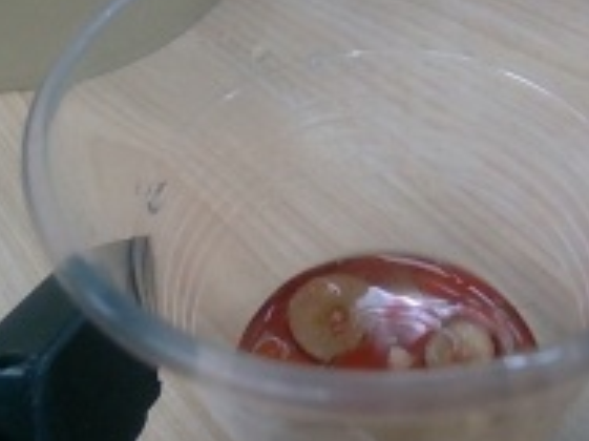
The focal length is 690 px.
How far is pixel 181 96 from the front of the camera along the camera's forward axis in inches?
3.95

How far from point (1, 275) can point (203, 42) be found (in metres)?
0.108

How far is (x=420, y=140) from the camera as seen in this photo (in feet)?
0.456

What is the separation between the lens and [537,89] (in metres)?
0.111

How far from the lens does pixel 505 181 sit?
13.6 cm

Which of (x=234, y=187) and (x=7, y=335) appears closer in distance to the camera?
(x=7, y=335)

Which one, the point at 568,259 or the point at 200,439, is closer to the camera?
the point at 568,259

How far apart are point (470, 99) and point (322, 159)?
3.4 cm

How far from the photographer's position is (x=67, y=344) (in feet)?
0.236

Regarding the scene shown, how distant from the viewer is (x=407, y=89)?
0.411ft

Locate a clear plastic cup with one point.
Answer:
(398, 159)

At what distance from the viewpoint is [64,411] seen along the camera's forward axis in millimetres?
71

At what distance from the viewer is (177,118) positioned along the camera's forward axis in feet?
0.334

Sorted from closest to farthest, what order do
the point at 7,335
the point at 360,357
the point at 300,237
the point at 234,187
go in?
the point at 7,335, the point at 360,357, the point at 234,187, the point at 300,237

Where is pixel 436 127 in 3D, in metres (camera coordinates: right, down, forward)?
(0.028, -0.018, 0.134)

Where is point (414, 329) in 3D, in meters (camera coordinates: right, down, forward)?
(0.020, 0.018, 0.110)

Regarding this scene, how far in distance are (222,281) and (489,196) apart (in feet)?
0.193
